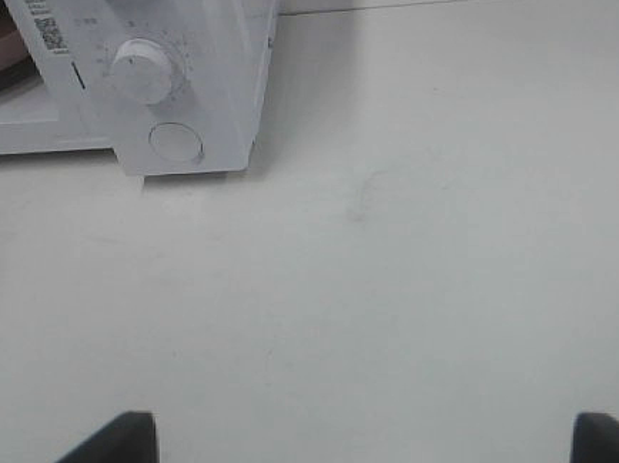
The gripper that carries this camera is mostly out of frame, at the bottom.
1. Q: Based on the wrist camera image, which vertical direction must the end effector shift to point directly at the microwave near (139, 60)? Reply in plain English.
The gripper should go up.
2. How far is it, along the gripper's heading, from the fingertips to the microwave? Reply in plain English.
35.4 centimeters in the pointing direction.
3. So is the microwave left of the fingers, or right of them? Reply in plain English.
My answer: left.
